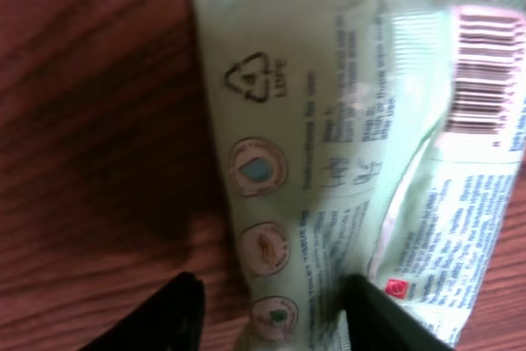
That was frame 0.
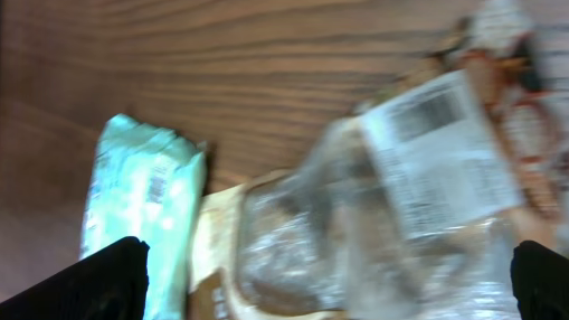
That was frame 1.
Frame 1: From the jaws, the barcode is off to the right as seen in the photo.
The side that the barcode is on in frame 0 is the right.
